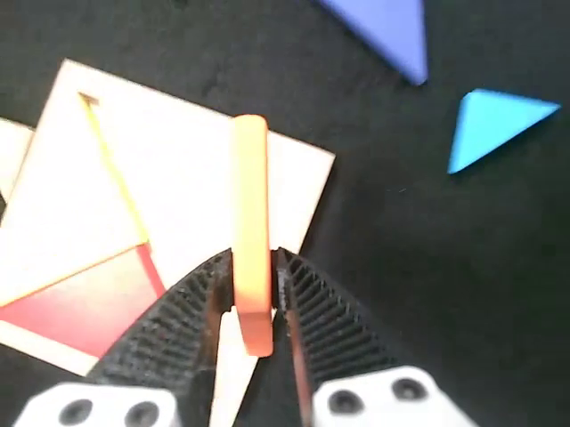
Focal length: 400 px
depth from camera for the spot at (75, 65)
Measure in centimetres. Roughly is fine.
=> roughly 17 cm
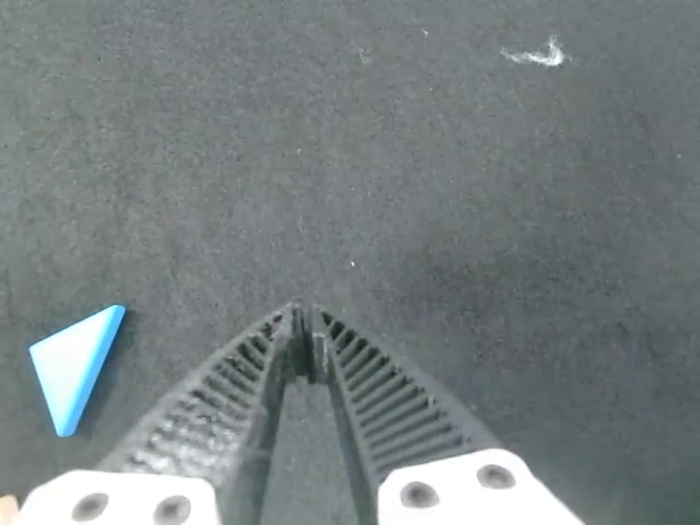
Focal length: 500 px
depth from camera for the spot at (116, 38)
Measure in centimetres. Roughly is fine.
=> roughly 21 cm
